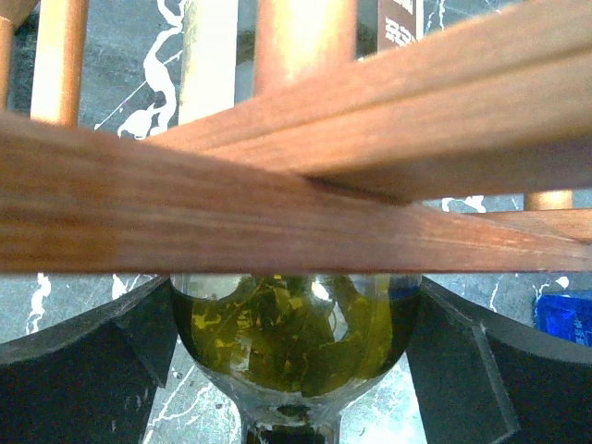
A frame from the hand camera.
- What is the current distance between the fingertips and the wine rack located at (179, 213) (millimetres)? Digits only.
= 115
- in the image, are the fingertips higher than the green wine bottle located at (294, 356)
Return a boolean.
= true
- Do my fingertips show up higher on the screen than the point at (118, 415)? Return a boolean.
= true
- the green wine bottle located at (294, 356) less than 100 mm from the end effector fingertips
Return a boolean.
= true
